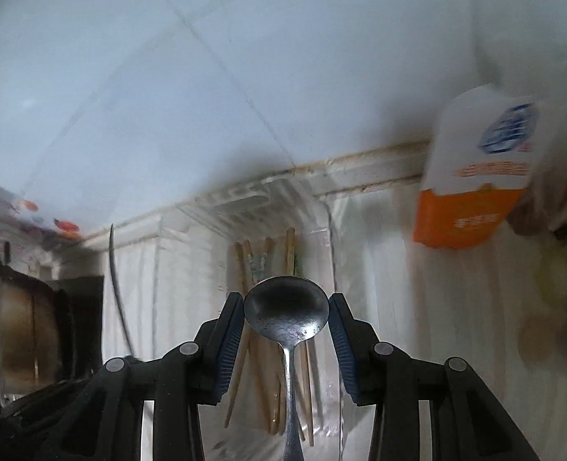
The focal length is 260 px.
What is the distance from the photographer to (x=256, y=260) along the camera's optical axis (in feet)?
0.893

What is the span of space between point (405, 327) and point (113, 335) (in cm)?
43.5

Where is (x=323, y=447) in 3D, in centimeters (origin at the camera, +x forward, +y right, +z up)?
(18.7, 3.8, -21.9)

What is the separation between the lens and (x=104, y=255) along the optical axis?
15.79 inches

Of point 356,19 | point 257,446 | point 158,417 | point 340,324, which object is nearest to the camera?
point 158,417

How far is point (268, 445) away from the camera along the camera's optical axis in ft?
0.677

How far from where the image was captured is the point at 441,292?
0.205 metres

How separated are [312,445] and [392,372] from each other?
8.66 inches

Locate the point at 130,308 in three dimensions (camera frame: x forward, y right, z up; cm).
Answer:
(33.2, -23.6, -11.9)

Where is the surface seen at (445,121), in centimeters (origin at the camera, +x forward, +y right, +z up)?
(11.3, 9.0, 6.2)

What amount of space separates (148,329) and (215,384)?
0.308m

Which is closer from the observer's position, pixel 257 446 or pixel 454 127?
pixel 454 127

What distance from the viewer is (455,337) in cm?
18.3

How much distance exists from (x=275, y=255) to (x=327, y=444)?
210 millimetres

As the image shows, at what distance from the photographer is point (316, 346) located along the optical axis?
221 mm

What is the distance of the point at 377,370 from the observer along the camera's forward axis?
0.220 ft

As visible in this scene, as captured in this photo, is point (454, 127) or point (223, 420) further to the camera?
point (223, 420)

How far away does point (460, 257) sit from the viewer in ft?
0.687

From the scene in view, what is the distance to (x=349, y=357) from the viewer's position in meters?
0.076

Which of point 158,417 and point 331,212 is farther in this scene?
point 331,212

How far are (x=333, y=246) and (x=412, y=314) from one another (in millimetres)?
105

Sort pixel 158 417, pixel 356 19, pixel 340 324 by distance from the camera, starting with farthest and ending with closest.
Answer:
pixel 356 19
pixel 340 324
pixel 158 417

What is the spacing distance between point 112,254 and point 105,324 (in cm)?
12.8
